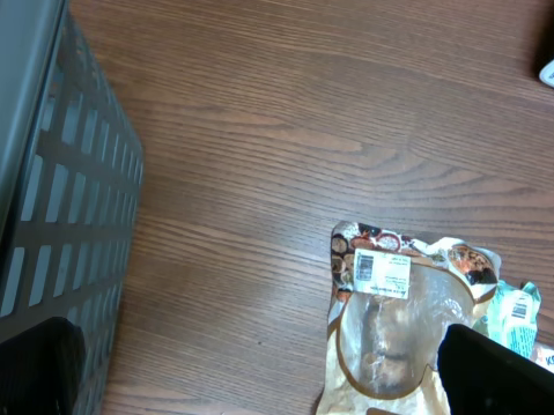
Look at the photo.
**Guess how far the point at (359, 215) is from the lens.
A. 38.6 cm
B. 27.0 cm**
A

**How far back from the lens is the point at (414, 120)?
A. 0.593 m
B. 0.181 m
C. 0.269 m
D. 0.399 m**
D

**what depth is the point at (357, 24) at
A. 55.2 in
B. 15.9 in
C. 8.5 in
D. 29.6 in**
B

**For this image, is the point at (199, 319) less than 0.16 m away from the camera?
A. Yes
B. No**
B

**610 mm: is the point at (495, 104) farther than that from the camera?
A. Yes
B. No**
B

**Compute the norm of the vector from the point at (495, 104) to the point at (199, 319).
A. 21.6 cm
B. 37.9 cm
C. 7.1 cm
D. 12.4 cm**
B

